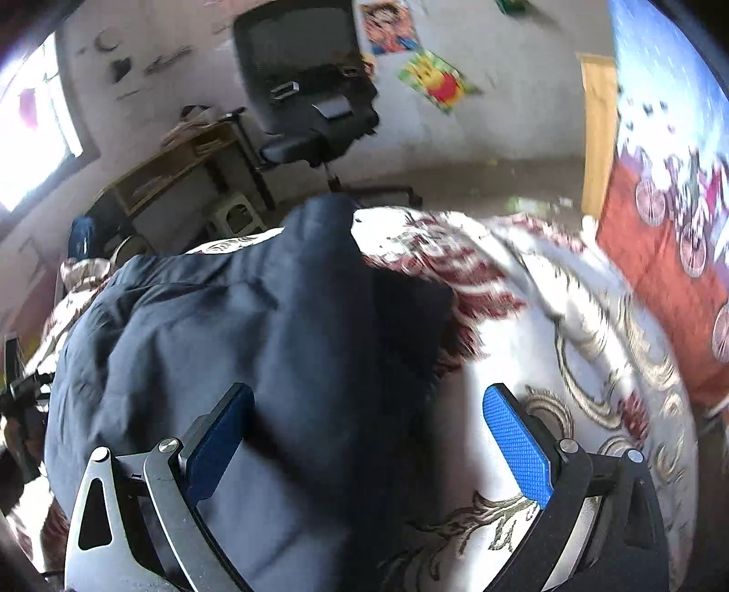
| point 238,82 depth (from camera) (cm) | 116 |
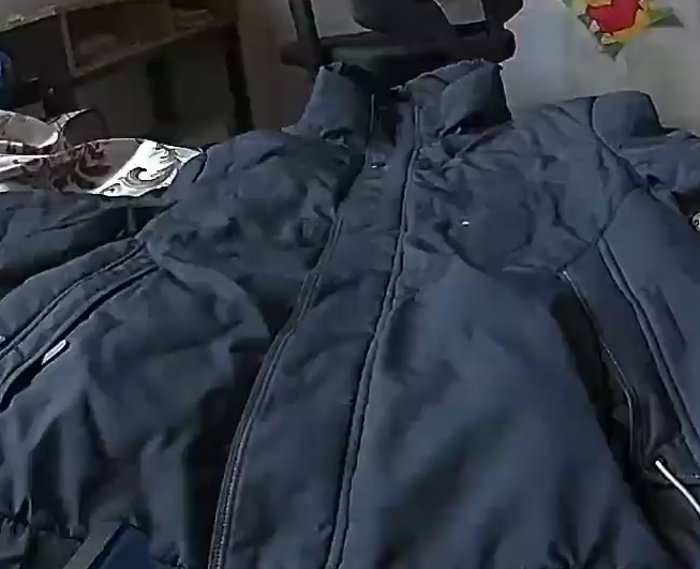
| point 180,19 depth (from camera) (cm) | 168 |
